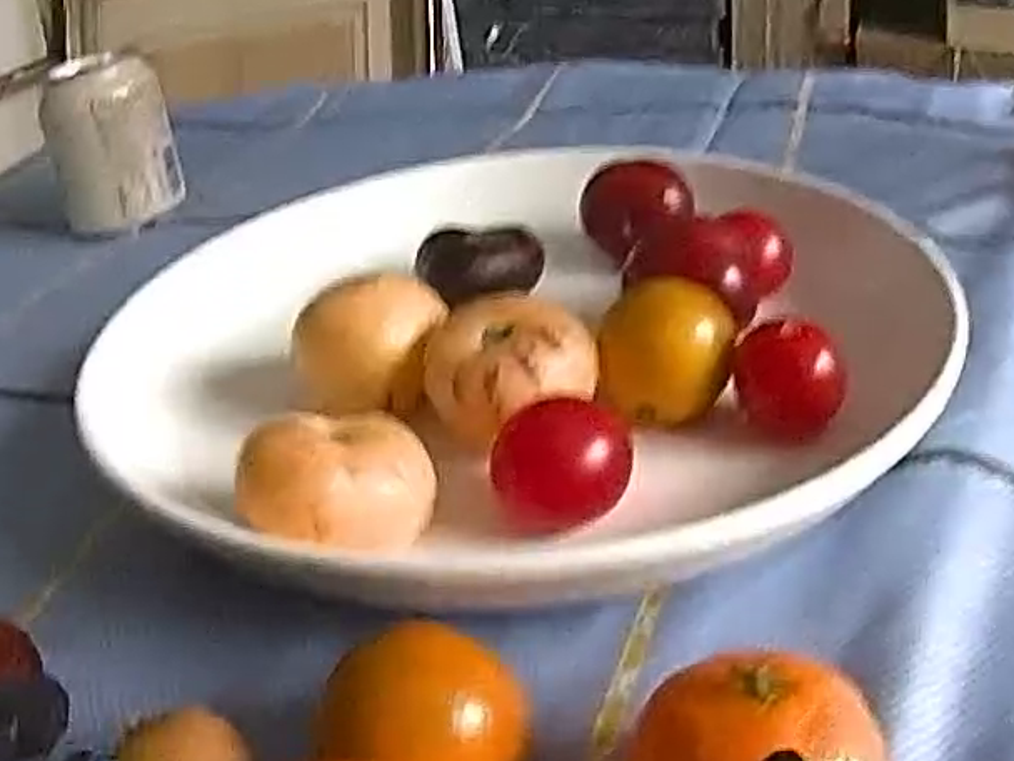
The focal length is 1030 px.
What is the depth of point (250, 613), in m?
0.246
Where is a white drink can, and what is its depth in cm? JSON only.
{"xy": [109, 144], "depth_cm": 46.7}
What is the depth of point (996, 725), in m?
0.182
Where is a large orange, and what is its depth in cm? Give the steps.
Pixel: (424, 701)
Edge pixels: (334, 670), (526, 752)
Span in the image = √((526 - 334)² + (752 - 670)²) = 209 px
Real span ≈ 3.7 cm
Depth = focal length × real span / span in the image = 1030 × 3.7 / 209 = 18.2 cm
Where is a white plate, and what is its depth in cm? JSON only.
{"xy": [182, 369], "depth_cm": 31.7}
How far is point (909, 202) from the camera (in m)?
0.391
